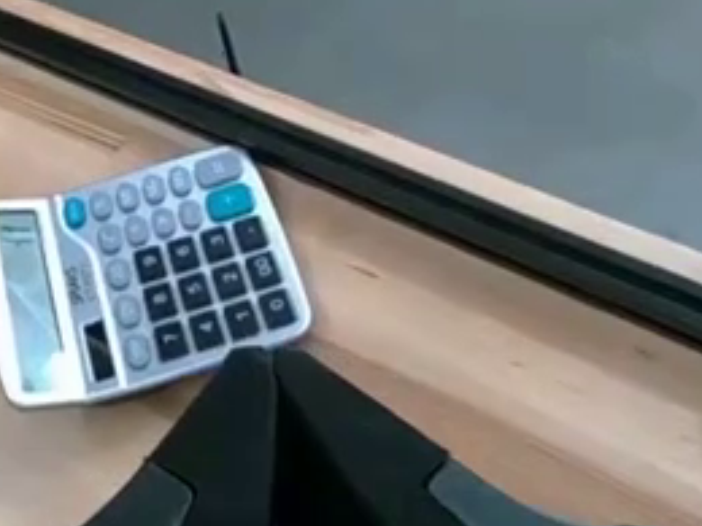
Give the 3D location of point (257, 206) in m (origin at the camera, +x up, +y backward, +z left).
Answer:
(0.028, -0.441, 0.048)

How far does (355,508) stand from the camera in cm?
7.1

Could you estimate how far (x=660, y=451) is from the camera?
37.9 centimetres

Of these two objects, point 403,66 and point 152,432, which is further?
point 403,66

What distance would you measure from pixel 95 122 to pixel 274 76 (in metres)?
1.178

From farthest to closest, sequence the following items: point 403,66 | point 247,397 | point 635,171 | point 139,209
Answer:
point 403,66 > point 635,171 > point 139,209 > point 247,397

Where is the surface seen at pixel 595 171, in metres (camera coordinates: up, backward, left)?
(0.146, -1.473, -0.376)

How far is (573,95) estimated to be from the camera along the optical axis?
5.072 feet

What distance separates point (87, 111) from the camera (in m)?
0.502

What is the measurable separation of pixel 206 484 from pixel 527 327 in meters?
0.351

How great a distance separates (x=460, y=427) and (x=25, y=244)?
22.4 centimetres

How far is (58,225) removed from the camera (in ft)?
1.416

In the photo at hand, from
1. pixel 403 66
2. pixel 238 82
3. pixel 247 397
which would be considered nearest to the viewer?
pixel 247 397

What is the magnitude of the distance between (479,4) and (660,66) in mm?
334

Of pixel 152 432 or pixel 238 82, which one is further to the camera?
pixel 238 82

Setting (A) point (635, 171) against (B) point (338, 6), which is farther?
(B) point (338, 6)

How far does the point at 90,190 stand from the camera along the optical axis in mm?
443

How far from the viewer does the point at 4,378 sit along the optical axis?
373mm

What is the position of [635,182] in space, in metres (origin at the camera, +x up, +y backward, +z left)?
(0.127, -1.456, -0.431)

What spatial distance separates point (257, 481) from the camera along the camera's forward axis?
0.233 feet

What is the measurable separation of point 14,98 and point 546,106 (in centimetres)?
116.5

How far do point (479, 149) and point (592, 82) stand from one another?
0.226 metres

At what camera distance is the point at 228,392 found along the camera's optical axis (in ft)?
0.296
